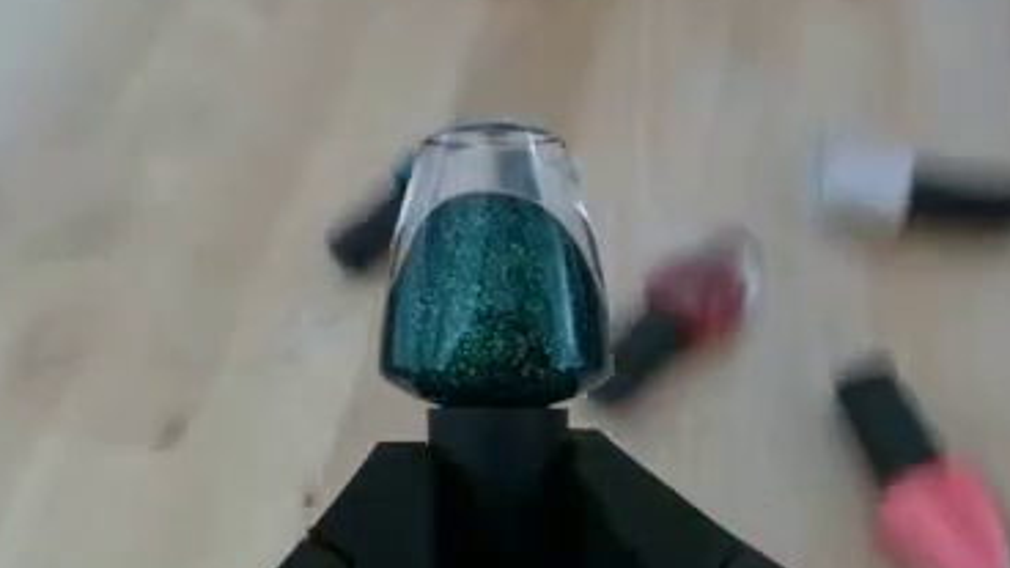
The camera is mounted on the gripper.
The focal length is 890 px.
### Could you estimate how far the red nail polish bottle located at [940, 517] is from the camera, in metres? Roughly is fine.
The camera is 0.20 m from the red nail polish bottle located at [940, 517].

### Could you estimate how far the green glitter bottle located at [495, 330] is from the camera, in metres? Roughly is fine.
The camera is 0.09 m from the green glitter bottle located at [495, 330].

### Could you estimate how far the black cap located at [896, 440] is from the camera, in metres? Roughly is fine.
The camera is 0.22 m from the black cap located at [896, 440].

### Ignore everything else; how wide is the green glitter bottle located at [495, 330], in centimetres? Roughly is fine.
2 cm or so.

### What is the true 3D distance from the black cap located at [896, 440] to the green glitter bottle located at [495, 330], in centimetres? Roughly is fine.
Close to 17 cm.

